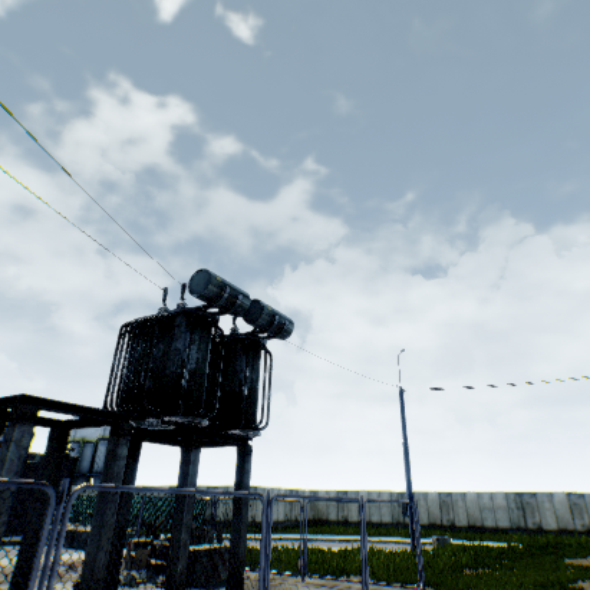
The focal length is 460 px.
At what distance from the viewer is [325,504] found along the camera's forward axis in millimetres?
51696

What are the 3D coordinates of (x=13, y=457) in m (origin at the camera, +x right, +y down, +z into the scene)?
(-4.77, 2.74, 8.09)

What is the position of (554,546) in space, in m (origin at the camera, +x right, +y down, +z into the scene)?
(9.36, 9.04, 17.37)

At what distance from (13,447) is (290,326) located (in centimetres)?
853

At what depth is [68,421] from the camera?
11215mm

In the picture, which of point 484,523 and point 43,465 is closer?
point 43,465

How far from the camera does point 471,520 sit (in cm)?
4386

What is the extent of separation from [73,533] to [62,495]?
81.8 ft

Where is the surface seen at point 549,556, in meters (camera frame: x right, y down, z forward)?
(9.17, 9.42, 17.43)

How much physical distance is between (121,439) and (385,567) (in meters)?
10.3

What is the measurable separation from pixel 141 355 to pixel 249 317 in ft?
11.2

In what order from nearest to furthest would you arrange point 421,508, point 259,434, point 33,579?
1. point 33,579
2. point 259,434
3. point 421,508

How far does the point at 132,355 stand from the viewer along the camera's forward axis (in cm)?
1309

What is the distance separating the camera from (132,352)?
12.4m

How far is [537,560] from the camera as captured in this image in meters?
16.9

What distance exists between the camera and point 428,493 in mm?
46590

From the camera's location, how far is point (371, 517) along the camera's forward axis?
4871 centimetres

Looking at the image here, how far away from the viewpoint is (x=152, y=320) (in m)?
12.3

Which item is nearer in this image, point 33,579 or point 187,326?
point 33,579

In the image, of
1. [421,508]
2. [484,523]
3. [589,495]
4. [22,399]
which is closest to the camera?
[22,399]

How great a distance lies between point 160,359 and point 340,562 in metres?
10.5

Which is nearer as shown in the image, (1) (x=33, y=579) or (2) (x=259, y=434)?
(1) (x=33, y=579)

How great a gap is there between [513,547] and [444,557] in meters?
3.86
